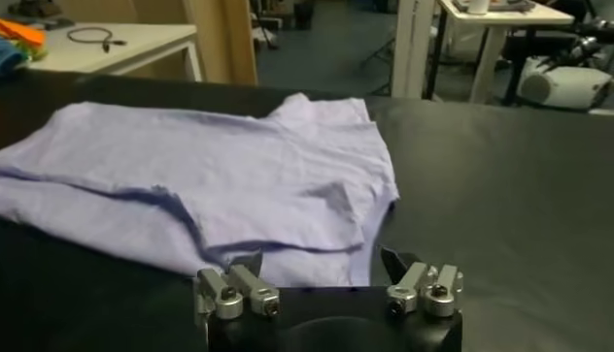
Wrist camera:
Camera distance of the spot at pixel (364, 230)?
0.308 m
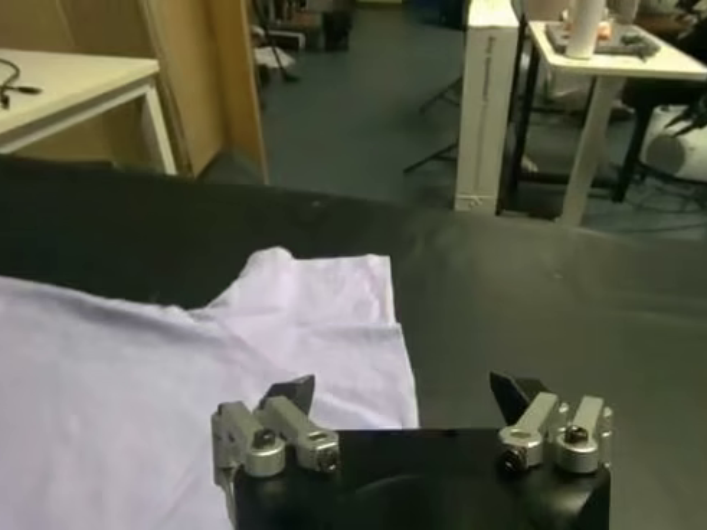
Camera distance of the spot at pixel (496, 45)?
1.058 m
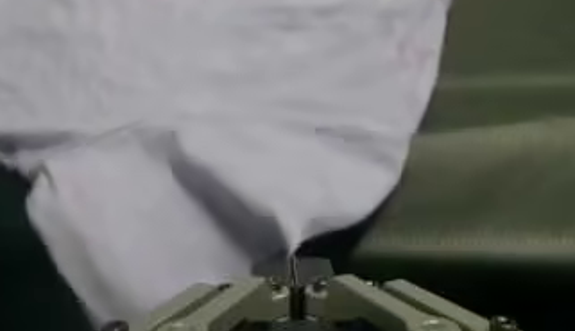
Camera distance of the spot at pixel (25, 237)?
0.311 m
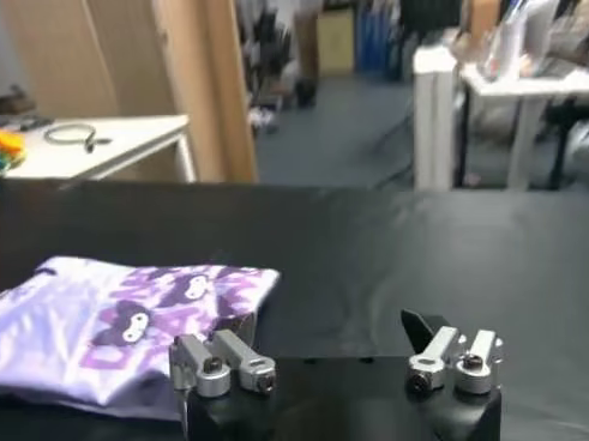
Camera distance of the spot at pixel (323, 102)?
5.251 m
